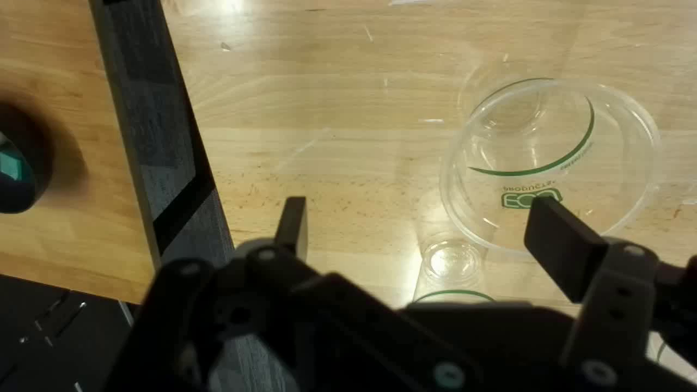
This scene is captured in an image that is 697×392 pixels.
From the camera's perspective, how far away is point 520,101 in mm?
275

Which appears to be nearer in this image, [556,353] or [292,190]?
[556,353]

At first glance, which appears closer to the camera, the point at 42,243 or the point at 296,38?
the point at 296,38

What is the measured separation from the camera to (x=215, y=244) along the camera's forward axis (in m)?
1.69

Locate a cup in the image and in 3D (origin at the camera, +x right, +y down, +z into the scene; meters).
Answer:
(544, 158), at (0.143, -0.029, 0.296)

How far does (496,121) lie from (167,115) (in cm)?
131.3

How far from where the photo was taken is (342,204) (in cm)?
35.2

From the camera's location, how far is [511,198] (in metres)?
0.32

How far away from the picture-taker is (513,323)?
9.0 centimetres

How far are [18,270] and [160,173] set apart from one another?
31.30 inches

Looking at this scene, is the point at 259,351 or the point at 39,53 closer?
the point at 39,53

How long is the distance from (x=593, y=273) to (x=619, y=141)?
20.2 centimetres

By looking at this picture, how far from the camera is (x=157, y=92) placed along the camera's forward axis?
4.324ft

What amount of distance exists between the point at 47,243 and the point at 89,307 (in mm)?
1061

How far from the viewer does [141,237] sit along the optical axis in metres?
0.65

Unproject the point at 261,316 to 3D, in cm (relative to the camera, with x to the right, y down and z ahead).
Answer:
(-2.6, 3.5, 11.6)

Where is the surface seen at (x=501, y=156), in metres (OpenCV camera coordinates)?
(0.113, -0.031, 0.300)

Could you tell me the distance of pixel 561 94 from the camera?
0.27 meters
